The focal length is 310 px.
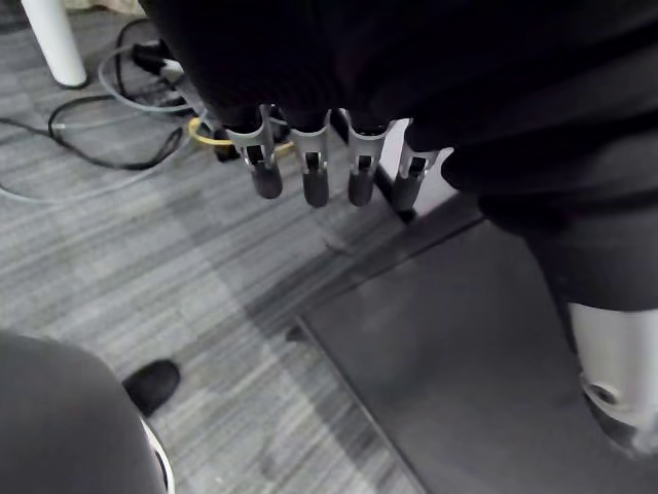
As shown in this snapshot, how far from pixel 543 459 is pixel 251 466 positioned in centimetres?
49.6

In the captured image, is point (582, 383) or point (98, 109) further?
point (98, 109)

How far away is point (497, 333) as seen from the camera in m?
0.163

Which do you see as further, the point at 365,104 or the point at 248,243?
the point at 248,243

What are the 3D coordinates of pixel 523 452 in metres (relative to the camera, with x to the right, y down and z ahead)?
(0.116, 0.123, 0.195)

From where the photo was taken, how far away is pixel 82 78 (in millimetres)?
603

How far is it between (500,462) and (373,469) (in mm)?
478

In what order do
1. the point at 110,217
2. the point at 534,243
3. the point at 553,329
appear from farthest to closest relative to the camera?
the point at 110,217 → the point at 553,329 → the point at 534,243

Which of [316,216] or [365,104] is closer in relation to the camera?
[365,104]

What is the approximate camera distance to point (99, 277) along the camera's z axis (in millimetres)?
527

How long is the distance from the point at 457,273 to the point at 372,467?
60.5cm

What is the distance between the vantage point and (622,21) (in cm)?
3.8

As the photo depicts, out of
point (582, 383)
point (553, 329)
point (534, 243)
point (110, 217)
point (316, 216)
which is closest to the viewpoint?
point (534, 243)

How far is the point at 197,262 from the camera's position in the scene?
599 millimetres

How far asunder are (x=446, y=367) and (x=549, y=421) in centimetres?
6.0

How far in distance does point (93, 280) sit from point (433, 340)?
572 mm

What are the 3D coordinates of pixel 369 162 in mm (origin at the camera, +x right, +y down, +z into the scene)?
(15, -44, 146)

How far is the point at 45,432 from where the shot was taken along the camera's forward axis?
126 millimetres

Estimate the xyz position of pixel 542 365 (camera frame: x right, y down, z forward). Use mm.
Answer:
(100, 54, 153)

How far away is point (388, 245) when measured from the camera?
7.57 inches

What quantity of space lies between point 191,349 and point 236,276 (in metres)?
0.154

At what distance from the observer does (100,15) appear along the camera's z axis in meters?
0.683

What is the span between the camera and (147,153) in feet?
2.060
